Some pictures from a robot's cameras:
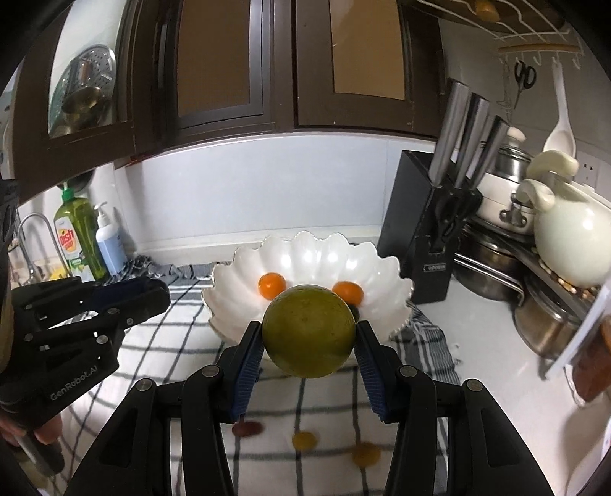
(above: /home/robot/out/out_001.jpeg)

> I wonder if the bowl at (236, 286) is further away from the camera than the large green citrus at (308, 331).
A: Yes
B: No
A
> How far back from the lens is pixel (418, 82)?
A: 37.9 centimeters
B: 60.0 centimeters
A
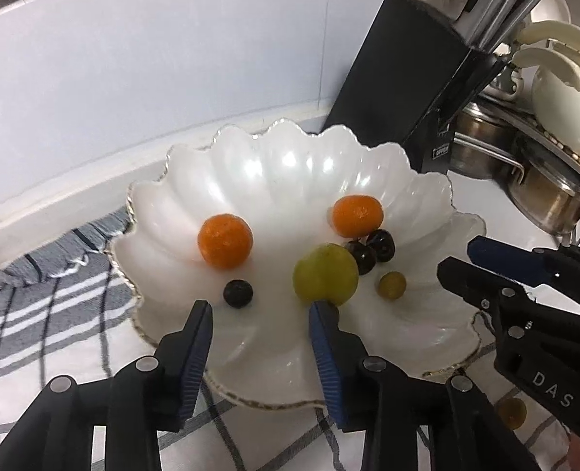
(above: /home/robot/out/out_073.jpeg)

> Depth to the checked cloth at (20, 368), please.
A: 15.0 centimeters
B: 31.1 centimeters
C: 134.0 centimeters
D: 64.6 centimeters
A
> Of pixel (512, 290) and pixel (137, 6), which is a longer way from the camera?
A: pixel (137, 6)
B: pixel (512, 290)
A
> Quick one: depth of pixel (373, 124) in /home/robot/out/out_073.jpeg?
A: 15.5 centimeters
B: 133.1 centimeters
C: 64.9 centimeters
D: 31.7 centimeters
D
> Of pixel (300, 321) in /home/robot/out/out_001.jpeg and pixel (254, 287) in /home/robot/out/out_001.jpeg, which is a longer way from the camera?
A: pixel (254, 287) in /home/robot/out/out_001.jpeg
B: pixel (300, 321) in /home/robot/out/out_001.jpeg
A
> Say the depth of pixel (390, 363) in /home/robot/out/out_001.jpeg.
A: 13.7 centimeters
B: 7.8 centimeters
B
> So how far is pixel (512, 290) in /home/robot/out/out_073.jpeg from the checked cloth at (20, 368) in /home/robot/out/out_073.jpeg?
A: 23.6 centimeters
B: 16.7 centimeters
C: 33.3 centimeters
C
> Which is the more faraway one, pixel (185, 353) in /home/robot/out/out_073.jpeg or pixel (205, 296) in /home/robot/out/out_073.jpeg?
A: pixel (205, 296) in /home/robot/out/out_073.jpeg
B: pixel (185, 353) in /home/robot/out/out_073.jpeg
A
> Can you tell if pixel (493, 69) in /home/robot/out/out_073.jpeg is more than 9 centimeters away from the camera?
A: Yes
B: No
A
